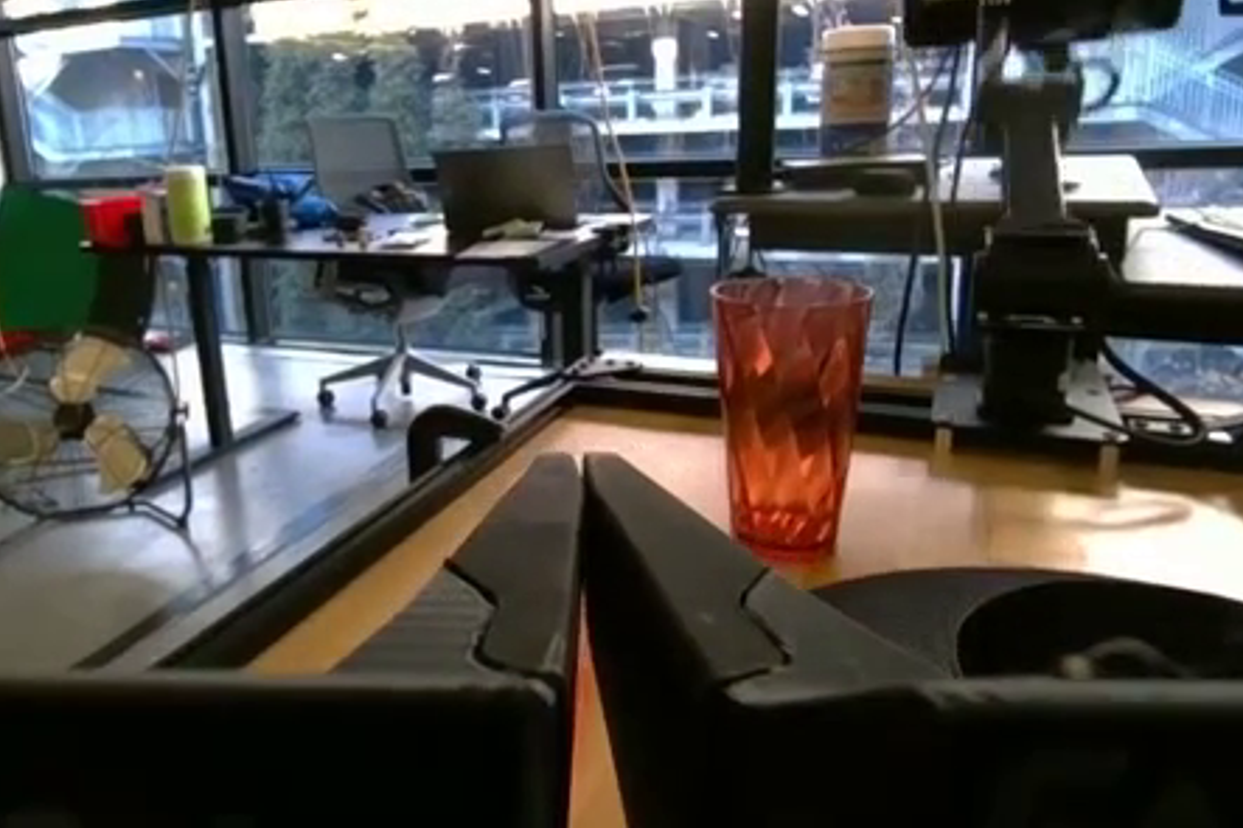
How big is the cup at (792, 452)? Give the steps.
True span: about 17.0 cm
Opposite edges: (792, 279), (792, 557)
Span in pixels = 557 - 279 = 278 px
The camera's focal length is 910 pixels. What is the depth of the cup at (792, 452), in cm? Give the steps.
Distance = focal length * true span / span in pixels = 910 * 17.0 / 278 = 55.6 cm
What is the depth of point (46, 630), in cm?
218.5
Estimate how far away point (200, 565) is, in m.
2.456
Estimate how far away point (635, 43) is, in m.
3.549
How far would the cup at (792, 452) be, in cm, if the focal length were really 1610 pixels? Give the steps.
Distance = focal length * true span / span in pixels = 1610 * 17.0 / 278 = 98.5 cm
